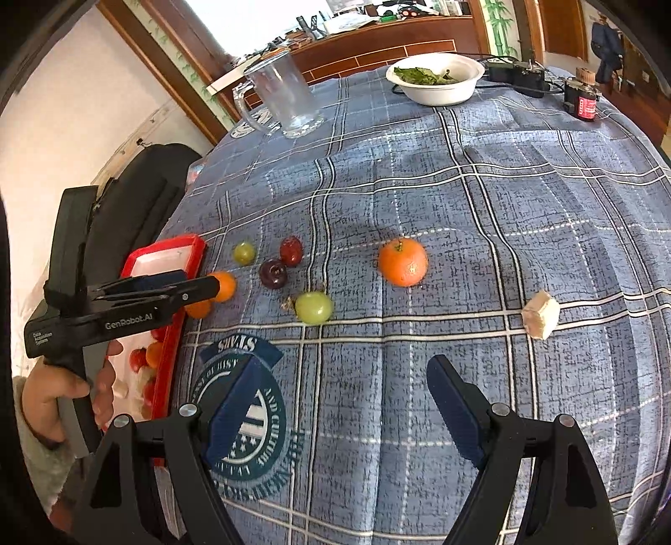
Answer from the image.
**Trimming a strip off just one side edge, which side, right or left, would you crop to cut out the green fruit at (314,307) but keep the pale chunk?**
left

**A bar sliding in from the right side of the image would reach which one last, the pale chunk or the green fruit at (314,307)?**
the green fruit

**If a radar at the camera scanned the scene, which of the green fruit at (314,307) or the pale chunk would give the longer echo delay?**
the green fruit

